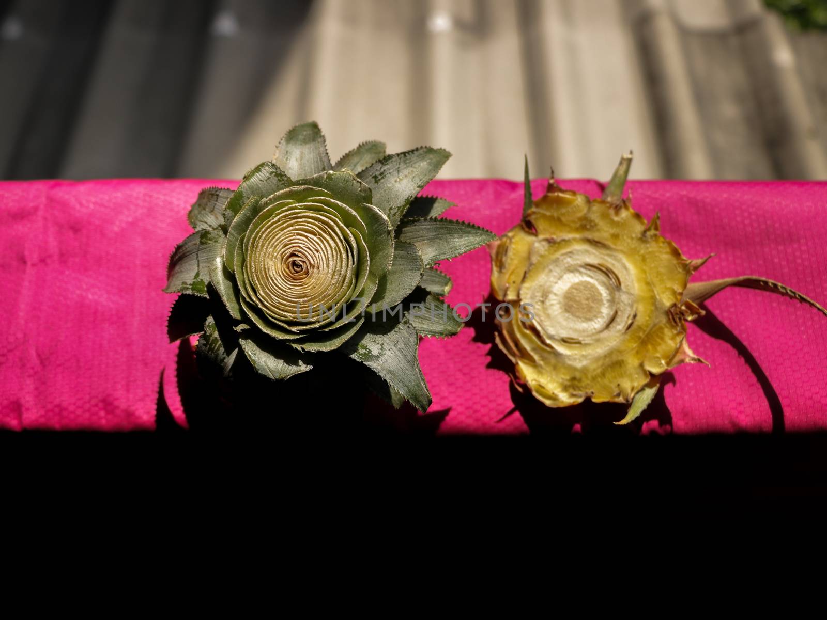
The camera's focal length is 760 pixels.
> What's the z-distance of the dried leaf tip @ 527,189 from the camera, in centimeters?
31.1 centimeters
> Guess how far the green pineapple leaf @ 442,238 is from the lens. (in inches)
11.6 inches
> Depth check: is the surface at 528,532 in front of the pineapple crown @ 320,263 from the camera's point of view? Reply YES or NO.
NO
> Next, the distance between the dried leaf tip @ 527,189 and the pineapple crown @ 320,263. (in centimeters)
9.5 centimeters
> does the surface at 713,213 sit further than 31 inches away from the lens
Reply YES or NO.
NO
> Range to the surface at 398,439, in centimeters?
33.9 centimeters
